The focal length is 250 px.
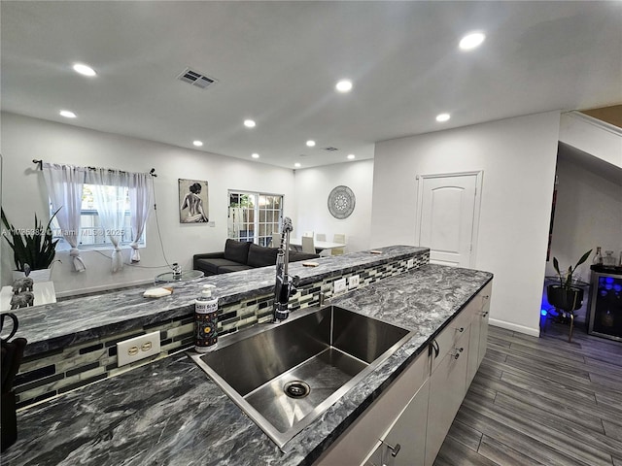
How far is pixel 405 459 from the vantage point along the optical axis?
97cm

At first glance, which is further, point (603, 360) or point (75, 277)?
point (75, 277)

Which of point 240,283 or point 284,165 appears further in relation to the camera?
point 284,165

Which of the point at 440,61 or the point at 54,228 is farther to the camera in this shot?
the point at 54,228

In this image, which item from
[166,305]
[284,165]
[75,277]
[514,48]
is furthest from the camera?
[284,165]

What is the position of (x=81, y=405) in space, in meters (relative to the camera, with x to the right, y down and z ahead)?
(-0.59, 0.44, 0.64)

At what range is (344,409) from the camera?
2.19 feet

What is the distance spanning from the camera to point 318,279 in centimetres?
141

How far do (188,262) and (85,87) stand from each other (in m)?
3.49

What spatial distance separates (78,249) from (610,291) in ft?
24.1

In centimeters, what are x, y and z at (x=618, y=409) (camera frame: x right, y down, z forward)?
(228, 131, 184)

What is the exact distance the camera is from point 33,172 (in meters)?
3.67

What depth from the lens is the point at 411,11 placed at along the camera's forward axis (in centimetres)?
158

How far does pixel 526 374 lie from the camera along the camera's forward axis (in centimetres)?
224

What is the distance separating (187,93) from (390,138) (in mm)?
3038

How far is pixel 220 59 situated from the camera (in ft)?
7.00

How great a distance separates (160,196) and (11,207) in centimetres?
193

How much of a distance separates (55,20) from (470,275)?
3.78 meters

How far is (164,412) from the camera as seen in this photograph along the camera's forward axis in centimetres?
63

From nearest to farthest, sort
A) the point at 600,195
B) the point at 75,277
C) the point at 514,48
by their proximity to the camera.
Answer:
1. the point at 514,48
2. the point at 600,195
3. the point at 75,277

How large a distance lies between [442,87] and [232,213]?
16.4 feet

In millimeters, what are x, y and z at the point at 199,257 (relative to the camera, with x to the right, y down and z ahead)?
(-2373, 529, 5301)

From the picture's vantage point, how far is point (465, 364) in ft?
5.53
